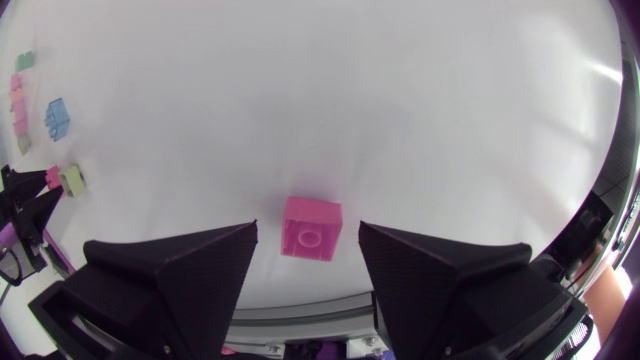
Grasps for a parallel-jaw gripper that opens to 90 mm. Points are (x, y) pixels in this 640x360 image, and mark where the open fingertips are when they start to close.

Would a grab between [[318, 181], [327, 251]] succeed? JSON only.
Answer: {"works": true}

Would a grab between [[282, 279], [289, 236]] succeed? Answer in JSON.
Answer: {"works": false, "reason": "finger_hits_object"}

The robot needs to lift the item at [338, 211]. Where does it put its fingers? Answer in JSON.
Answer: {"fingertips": [[268, 215], [354, 226]]}

